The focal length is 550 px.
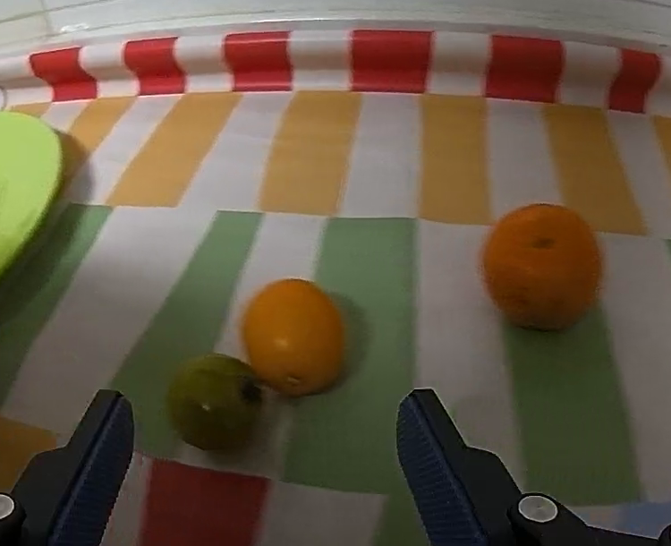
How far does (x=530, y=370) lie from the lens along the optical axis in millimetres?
170

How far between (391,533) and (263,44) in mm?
249

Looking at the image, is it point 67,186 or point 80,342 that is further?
point 67,186

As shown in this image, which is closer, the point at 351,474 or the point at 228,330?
the point at 351,474

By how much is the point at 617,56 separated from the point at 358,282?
7.83 inches

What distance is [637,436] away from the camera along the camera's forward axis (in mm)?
149

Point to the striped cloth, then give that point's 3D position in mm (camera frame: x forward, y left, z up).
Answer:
[570,422], at (156, -73, -46)

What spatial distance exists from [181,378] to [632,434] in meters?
0.138

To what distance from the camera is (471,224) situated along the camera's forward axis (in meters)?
0.220

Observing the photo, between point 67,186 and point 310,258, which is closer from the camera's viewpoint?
point 310,258

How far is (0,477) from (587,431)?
185 millimetres

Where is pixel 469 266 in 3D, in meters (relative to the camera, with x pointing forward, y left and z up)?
(0.204, -0.051, 0.002)

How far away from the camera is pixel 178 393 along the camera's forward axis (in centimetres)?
14.5

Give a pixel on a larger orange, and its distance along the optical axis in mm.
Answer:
(542, 266), 162 mm

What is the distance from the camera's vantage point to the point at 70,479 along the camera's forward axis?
0.253 ft

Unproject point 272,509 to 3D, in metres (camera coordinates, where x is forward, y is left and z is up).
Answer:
(0.142, 0.016, -0.065)

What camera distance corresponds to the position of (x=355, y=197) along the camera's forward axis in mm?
235

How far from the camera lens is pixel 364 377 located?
6.77 inches

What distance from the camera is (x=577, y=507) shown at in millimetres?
136

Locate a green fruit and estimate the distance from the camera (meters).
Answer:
[212,400], 0.142 meters
